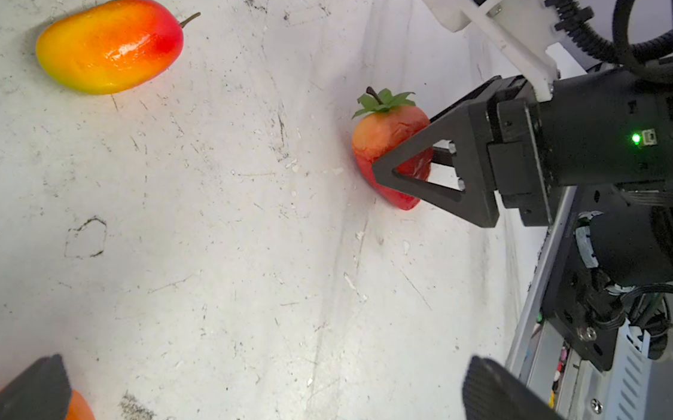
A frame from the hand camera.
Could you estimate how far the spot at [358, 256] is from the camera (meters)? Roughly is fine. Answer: I'd say 0.30 m.
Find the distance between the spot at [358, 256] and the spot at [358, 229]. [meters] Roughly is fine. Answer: approx 0.02 m
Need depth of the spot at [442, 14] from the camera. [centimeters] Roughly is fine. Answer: Depth: 23 cm.
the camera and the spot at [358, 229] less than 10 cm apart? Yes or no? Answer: no
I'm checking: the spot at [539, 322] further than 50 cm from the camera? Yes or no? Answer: no
